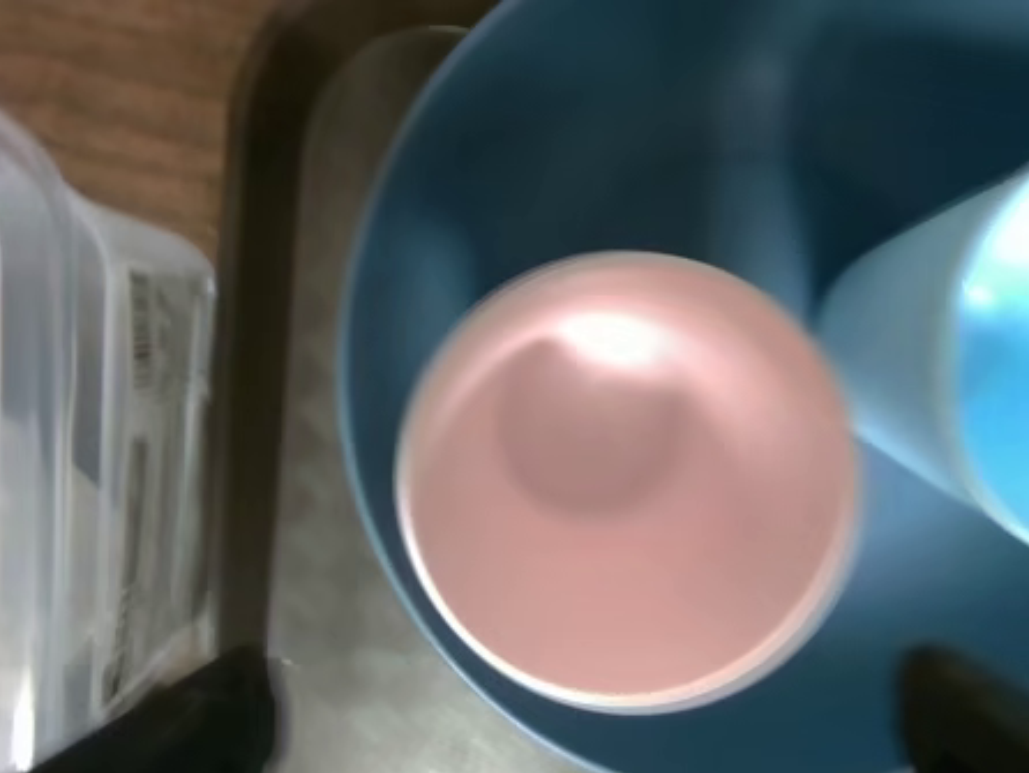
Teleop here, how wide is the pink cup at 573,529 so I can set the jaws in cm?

7

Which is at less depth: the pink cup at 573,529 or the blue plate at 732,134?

pink cup

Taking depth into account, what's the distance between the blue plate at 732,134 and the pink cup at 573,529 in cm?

13

